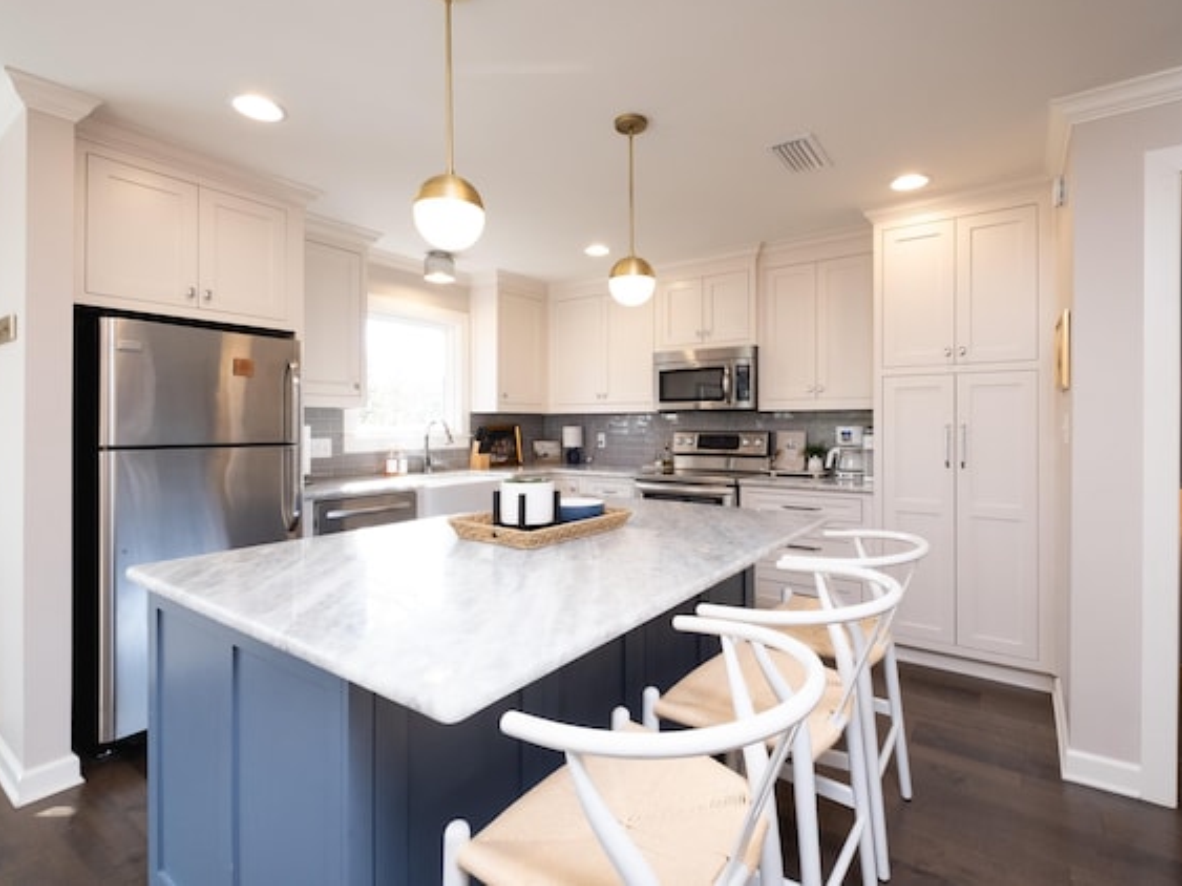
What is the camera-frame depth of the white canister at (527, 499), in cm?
181.0
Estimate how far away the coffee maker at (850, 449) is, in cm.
386.1
